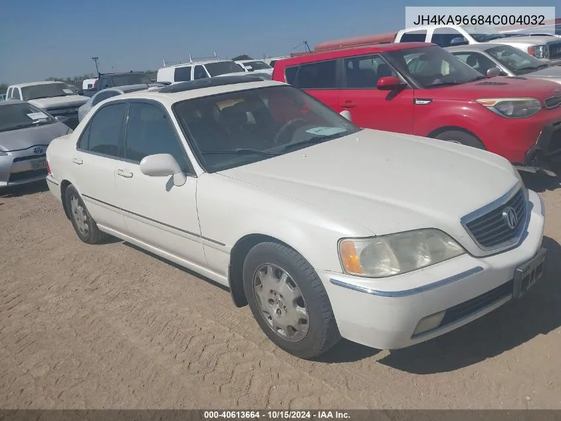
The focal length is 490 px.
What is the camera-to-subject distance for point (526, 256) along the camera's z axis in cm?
270

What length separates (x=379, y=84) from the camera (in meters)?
5.91

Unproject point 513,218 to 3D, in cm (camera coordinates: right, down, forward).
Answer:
(133, 5, 283)

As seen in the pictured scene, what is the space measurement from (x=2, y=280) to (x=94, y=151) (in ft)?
5.00

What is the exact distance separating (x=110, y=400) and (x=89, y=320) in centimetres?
107

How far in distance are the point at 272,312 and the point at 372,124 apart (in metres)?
3.88

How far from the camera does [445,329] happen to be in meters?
2.54

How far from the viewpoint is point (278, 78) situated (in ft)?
24.3

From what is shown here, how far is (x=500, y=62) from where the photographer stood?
7838 millimetres

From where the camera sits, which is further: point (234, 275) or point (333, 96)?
point (333, 96)

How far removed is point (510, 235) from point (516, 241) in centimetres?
5

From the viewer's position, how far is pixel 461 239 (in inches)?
100

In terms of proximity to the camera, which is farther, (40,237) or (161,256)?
(40,237)

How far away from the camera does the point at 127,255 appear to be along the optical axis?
4921 mm

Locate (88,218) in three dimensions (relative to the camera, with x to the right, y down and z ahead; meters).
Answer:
(-1.94, 0.08, 4.99)

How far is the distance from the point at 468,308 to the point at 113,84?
1498cm

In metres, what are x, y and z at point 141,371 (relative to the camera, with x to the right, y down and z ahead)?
(-0.85, 0.99, 3.03)

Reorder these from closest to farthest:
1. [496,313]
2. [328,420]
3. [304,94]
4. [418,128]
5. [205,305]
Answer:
[328,420], [496,313], [205,305], [304,94], [418,128]

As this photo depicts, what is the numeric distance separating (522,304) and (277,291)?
162 centimetres

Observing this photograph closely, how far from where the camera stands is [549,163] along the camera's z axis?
17.5 ft

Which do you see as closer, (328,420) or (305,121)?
(328,420)

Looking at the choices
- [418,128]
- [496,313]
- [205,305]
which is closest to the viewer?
[496,313]

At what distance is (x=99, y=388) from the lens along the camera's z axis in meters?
2.92
